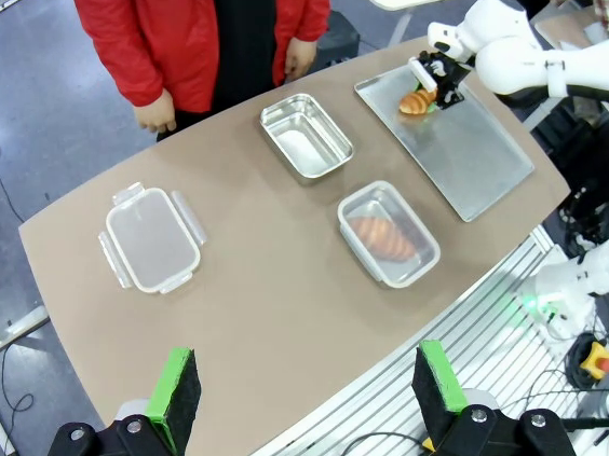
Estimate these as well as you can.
Of the table located at 262,305 and the surface at 446,102, which sits deeper in the scene?
The surface at 446,102 is deeper.
Depth-wise, how much farther is the surface at 402,84 than the surface at 368,423? A rough figure will do.
Just about 7 in.
What distance separates the surface at 461,47 from the camera? A rough figure will do.
26 in.
Please report the distance between the lens and the surface at 291,106. A rough figure will do.
Depth: 32 in.
what is distance between the surface at 461,47 and the surface at 187,138
A rough figure will do.
It comes to 23 in.
What's the z-distance of the surface at 187,138 from the camera? A rough figure will do.
About 30 in.
Camera-to-surface at 294,312 range? A rough figure will do.
Maybe 27 in.
